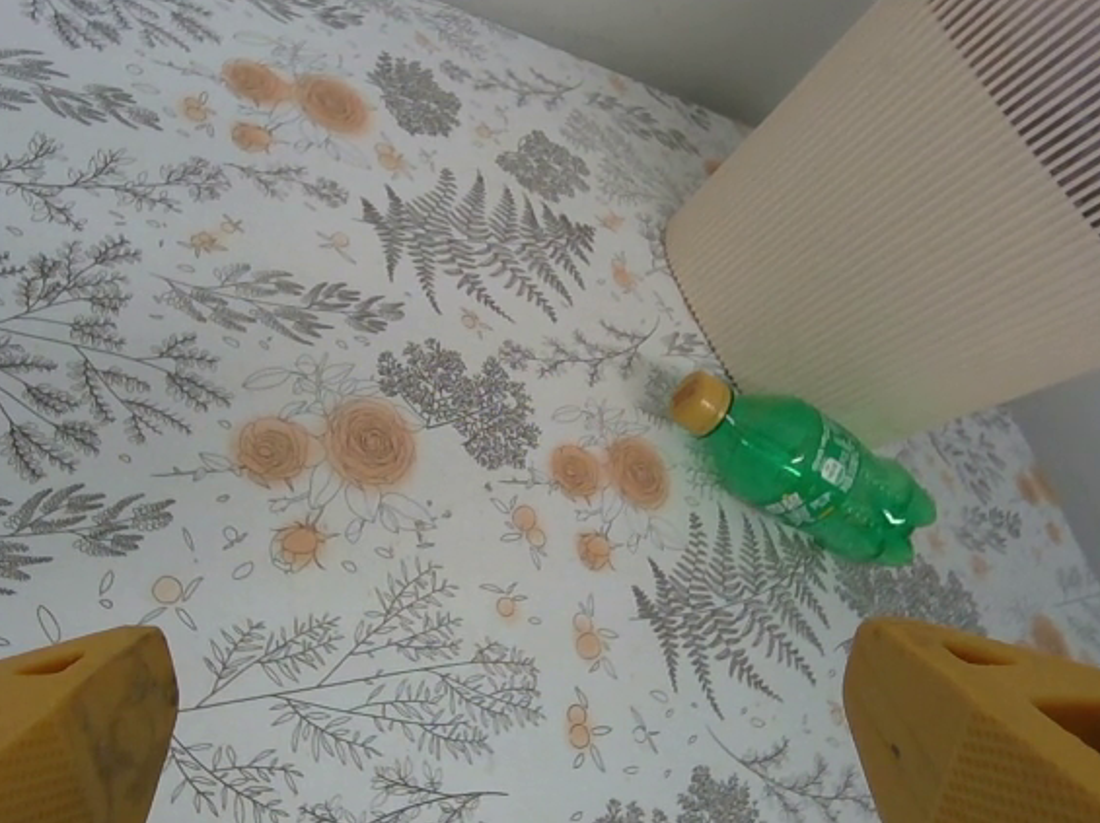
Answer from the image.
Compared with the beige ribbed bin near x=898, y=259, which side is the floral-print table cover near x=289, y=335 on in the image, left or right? left
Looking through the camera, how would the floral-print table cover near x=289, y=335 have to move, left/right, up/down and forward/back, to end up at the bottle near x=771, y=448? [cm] right: 23, down: 5 and forward: 6
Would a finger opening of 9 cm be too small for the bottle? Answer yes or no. No
